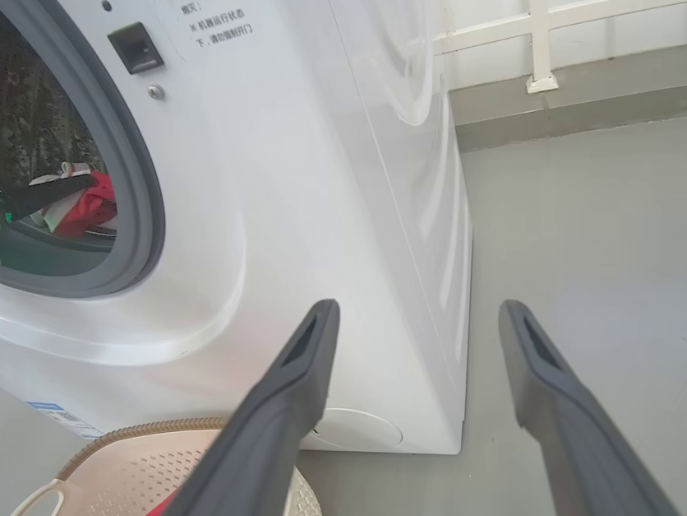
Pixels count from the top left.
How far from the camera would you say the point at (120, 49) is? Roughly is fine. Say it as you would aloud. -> Twenty-two centimetres
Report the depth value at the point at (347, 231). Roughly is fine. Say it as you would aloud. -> Twenty-four centimetres
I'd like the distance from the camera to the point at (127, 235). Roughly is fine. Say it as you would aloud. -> Thirty-two centimetres
